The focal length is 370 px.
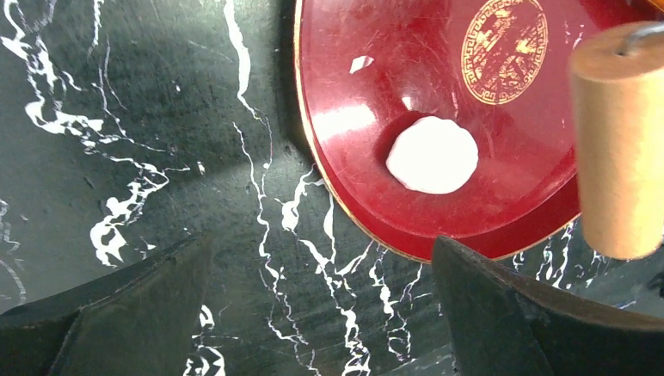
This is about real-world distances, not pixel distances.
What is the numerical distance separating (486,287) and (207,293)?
0.191m

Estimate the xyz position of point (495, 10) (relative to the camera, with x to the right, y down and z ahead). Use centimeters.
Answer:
(10.3, -11.1, 23.6)

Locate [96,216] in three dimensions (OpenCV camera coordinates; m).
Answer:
(-0.129, 0.016, 0.199)

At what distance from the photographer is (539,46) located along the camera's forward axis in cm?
25.7

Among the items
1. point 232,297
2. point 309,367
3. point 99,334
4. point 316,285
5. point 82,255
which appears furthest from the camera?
point 309,367

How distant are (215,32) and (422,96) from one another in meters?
0.129

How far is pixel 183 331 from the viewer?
120 mm

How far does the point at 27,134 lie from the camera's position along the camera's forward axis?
0.175m

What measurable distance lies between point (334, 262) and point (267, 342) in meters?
0.078

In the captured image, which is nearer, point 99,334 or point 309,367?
point 99,334

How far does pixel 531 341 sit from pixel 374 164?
6.83 inches

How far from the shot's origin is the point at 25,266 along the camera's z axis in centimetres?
19.5

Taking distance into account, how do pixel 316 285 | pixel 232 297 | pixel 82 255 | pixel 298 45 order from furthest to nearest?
1. pixel 316 285
2. pixel 232 297
3. pixel 82 255
4. pixel 298 45

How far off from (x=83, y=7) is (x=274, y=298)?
0.199m

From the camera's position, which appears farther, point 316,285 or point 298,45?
point 316,285

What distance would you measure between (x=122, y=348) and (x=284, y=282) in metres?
0.178

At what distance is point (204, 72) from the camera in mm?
193

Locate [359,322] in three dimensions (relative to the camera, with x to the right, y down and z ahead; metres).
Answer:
(0.023, 0.109, 0.299)

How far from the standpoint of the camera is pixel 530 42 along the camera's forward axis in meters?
0.253

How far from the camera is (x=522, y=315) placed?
8.2cm

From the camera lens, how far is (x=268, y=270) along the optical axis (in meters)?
0.250

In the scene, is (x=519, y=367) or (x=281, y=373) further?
(x=281, y=373)

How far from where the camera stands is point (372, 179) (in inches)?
9.78
